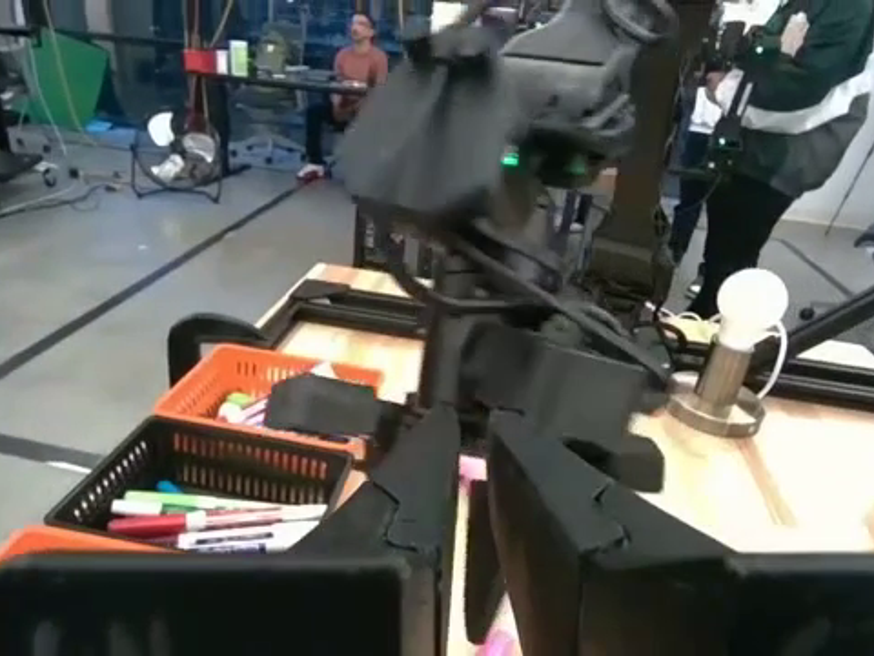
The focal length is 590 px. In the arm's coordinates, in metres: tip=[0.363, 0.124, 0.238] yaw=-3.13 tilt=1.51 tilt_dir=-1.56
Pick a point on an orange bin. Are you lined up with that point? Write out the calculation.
Orange bin: at (244, 370)
Where the gripper would land if lowered straight down: below the image
Gap right in the image ~ -0.163 m
Gap up in the image ~ 0.375 m
Image right, in the arm's axes = (cos(yaw), sin(yaw)) = (cos(-3.13), sin(-3.13)) = (-1.000, -0.012)
Image up, in the arm's axes = (-sin(yaw), cos(yaw)) = (0.012, -1.000)
Move = gap right * image right + gap up * image up = -0.163 * (-1.000, -0.012) + 0.375 * (0.012, -1.000) = (0.168, -0.373) m
New position = tip + move = (0.363, 0.124) + (0.168, -0.373) = (0.531, -0.249) m
Length of the move = sqrt(0.168**2 + (-0.373)**2) = 0.409 m
Lined up (within 0.02 m)? 0.409 >= 0.02, so no
